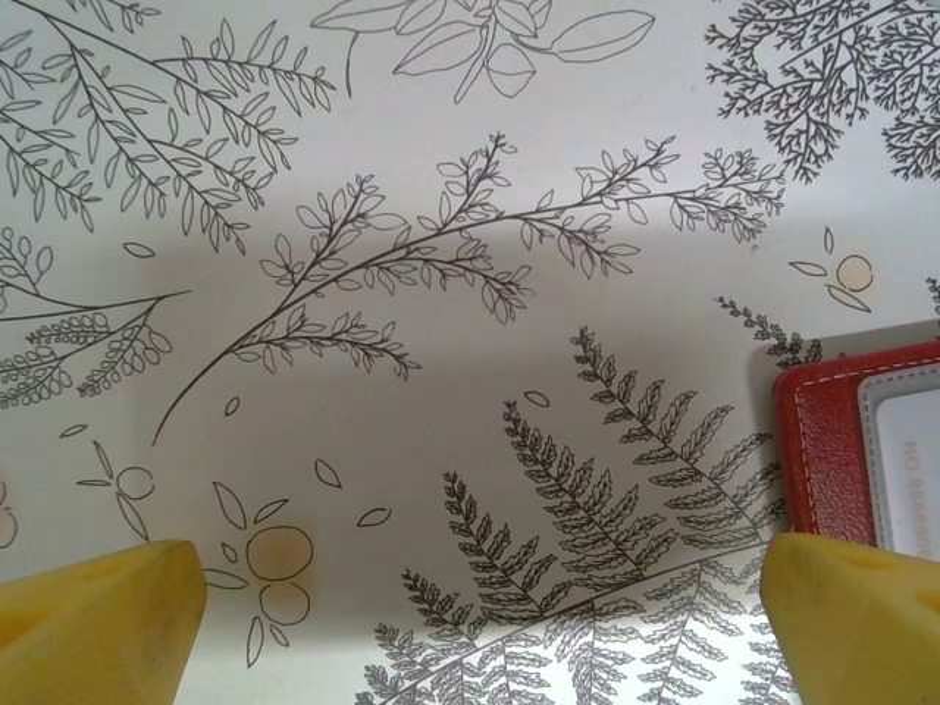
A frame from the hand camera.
I'm trying to aim at the red card holder at column 820, row 434 — tell me the sideways and up/down shift. (Unit: inches)
Answer: Right: 2.6 inches, up: 0.4 inches.
What is the depth gap between the gripper fingertips and the red card holder at column 820, row 434, along the approach direction only, in inches?
Answer: 0.9 inches.
